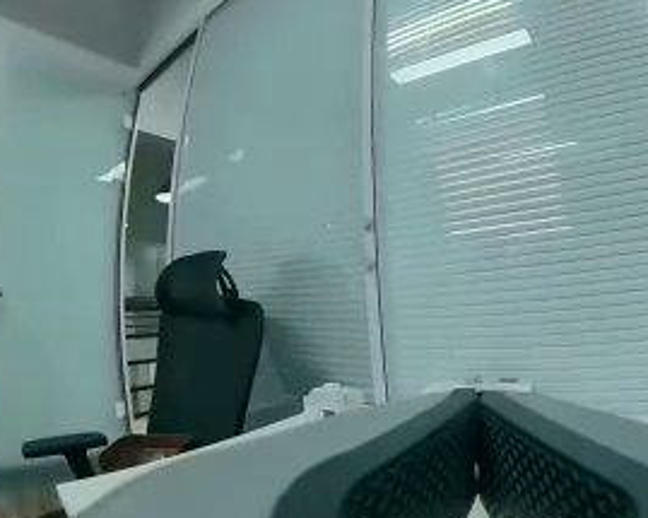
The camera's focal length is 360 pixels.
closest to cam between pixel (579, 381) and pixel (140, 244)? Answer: pixel (579, 381)
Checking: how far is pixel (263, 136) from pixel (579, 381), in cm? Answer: 114.8
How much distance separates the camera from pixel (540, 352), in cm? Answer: 59.5
